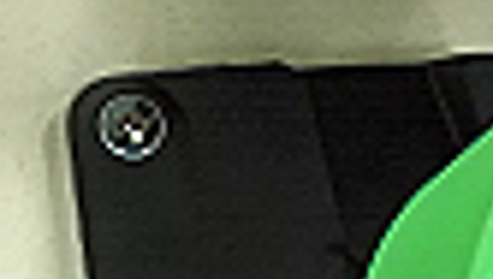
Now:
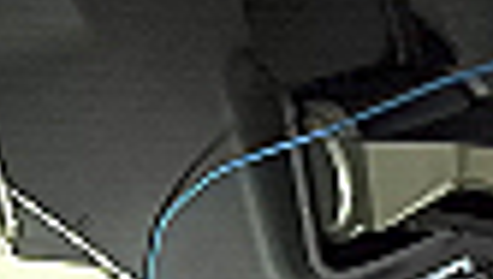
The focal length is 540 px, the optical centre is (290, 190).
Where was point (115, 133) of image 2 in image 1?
out of view
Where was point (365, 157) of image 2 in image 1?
moved
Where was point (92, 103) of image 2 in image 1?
out of view
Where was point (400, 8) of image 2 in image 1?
out of view
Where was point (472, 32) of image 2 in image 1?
out of view
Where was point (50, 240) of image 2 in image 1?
out of view
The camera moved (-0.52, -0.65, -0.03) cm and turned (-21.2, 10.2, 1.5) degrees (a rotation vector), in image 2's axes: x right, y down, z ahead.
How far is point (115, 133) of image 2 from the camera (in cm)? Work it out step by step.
In image 1: out of view, so can't triangulate
Depth by eye ~ 43.3 cm
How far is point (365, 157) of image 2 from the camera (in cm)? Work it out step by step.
In image 1: it moved, so can't triangulate
Depth by eye ~ 41.0 cm
